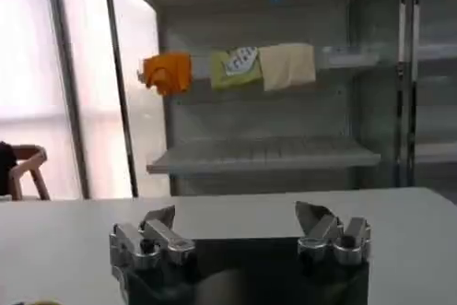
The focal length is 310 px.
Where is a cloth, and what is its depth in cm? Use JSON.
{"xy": [287, 60], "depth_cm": 111.0}
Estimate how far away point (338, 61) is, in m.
1.110
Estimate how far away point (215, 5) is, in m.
1.408
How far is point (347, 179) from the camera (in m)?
1.507
